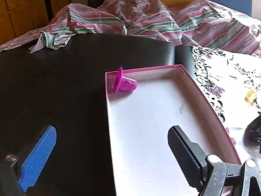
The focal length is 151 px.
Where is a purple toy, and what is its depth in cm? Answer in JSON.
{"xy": [125, 83], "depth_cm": 30.1}
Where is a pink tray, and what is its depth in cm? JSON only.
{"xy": [162, 133], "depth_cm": 23.8}
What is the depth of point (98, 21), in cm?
67.7
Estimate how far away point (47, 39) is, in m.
0.539
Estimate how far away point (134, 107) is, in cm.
28.9
